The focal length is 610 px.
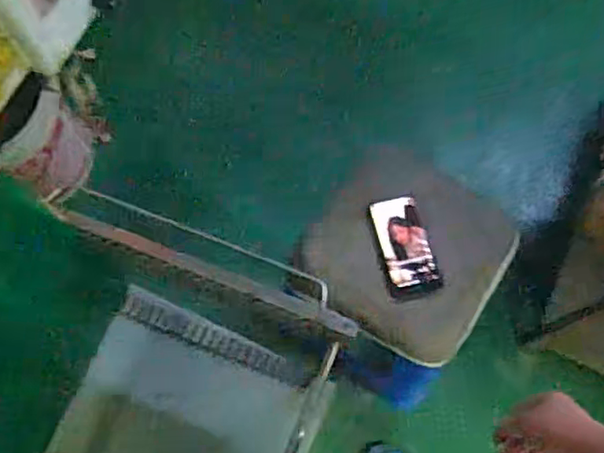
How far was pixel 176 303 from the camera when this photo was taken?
34.44 inches

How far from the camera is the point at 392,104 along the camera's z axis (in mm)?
1004

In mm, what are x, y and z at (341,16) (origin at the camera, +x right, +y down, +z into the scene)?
(64, -341, 985)

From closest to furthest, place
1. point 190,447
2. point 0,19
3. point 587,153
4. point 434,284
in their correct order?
1. point 0,19
2. point 190,447
3. point 434,284
4. point 587,153

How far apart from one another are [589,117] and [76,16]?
42.37 inches

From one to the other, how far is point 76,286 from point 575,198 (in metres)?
1.036

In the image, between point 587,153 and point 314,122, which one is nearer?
point 314,122

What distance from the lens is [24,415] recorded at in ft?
2.734

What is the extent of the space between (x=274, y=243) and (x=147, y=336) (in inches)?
10.82

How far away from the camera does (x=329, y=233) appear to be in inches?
39.45

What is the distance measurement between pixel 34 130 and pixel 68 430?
1.981 feet

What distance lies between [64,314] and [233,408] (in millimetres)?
271

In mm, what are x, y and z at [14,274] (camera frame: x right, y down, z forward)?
(-391, 65, 834)

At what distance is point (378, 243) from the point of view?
969 mm

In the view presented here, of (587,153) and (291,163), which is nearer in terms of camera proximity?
(291,163)

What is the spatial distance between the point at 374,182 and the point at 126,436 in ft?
1.749

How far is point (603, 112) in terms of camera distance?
126.2 centimetres

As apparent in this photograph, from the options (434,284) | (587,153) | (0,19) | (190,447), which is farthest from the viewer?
(587,153)

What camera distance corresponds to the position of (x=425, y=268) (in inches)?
37.57

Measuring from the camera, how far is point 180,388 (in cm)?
87.0

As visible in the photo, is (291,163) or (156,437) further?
(291,163)

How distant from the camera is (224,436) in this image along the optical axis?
2.815 feet

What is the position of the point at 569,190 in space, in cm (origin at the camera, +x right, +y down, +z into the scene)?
(59.0, -7.9, 133.6)
